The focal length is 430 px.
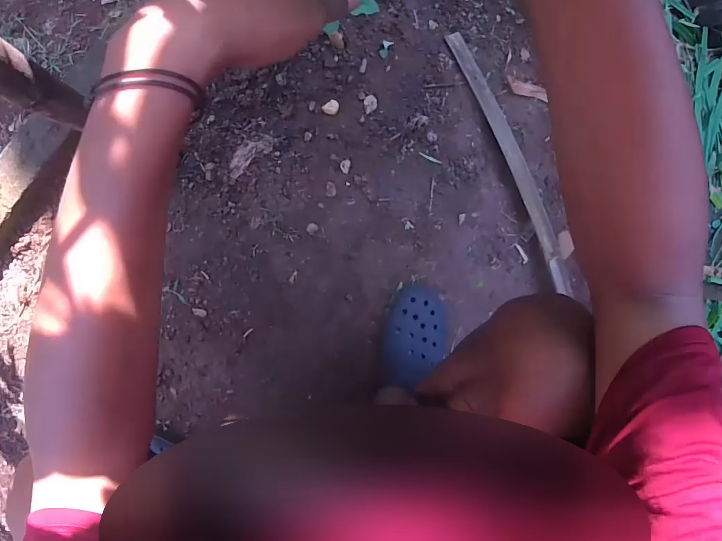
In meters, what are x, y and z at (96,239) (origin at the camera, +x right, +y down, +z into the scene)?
(-0.109, -0.013, 0.151)

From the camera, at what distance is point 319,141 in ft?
2.040

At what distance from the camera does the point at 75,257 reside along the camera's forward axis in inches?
5.94

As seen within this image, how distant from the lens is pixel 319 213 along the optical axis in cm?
65.0

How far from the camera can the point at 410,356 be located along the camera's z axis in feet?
2.186

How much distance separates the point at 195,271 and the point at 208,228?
0.228 feet

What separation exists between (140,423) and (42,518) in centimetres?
8.8

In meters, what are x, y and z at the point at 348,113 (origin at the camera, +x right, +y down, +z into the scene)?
(-0.016, -0.242, 0.623)

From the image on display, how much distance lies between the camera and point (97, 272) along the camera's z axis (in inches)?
6.09

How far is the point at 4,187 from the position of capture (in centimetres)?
42.2

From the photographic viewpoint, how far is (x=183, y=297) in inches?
23.66

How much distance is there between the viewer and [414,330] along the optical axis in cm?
67.4

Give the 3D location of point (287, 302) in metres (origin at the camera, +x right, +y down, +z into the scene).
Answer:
(-0.114, 0.051, 0.655)

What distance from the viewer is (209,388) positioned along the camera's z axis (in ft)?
2.074
